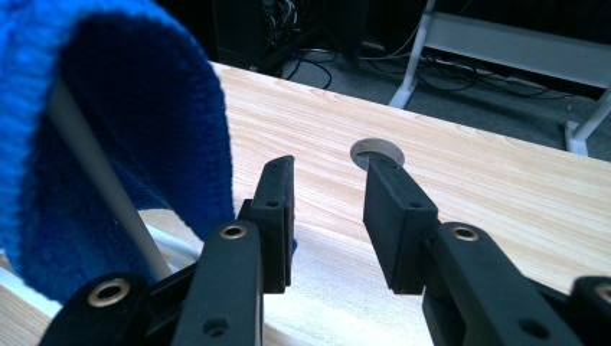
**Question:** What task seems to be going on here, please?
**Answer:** Handling a towel on a rack

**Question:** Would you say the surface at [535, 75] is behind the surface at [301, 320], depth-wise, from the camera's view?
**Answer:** yes

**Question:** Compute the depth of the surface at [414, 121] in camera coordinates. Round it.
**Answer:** 13 inches

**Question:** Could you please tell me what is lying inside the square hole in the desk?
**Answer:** The hole is round, not square.

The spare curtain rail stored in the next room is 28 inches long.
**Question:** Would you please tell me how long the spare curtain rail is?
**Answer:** The spare curtain rail is 28 inches long.

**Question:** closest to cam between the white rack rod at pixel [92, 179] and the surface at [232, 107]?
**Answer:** the white rack rod at pixel [92, 179]

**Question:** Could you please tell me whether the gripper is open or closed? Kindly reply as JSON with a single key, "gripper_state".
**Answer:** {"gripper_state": "open"}

